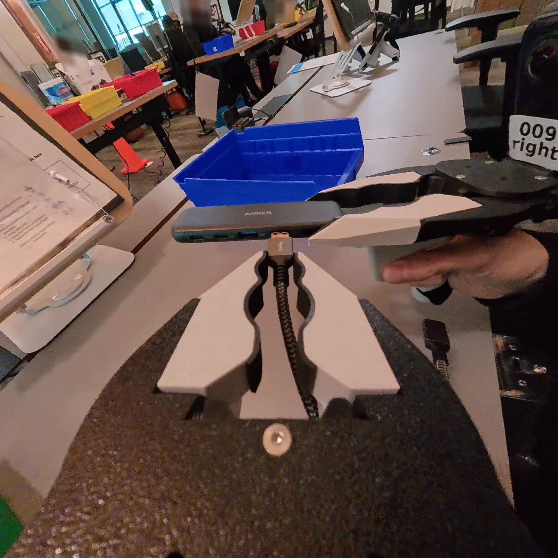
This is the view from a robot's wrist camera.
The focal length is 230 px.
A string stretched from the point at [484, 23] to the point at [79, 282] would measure 166.4 cm.
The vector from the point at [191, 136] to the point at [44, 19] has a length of 443.1 cm.
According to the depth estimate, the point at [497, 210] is 13.2 cm from the camera.
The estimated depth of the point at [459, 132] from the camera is 49.7 cm.
